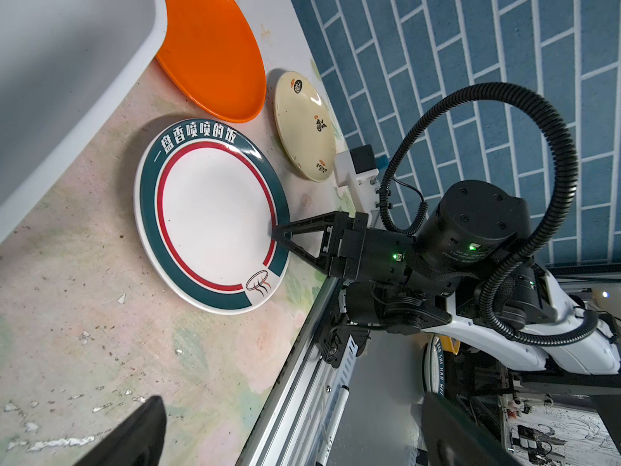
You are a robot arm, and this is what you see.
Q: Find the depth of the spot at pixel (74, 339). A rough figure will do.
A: approximately 16cm
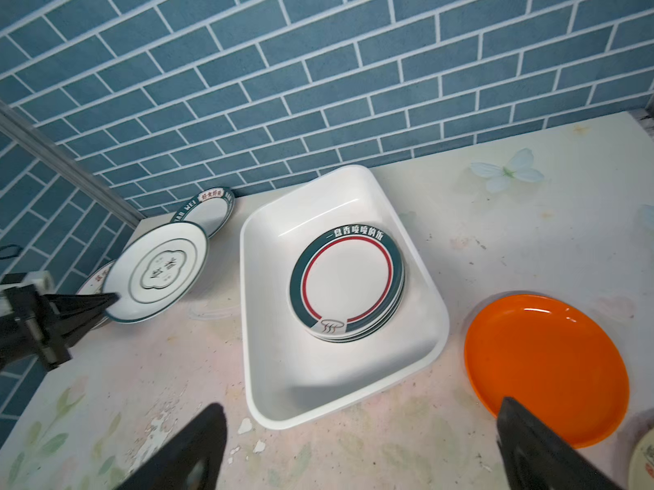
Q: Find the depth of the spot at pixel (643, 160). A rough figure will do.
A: approximately 37cm
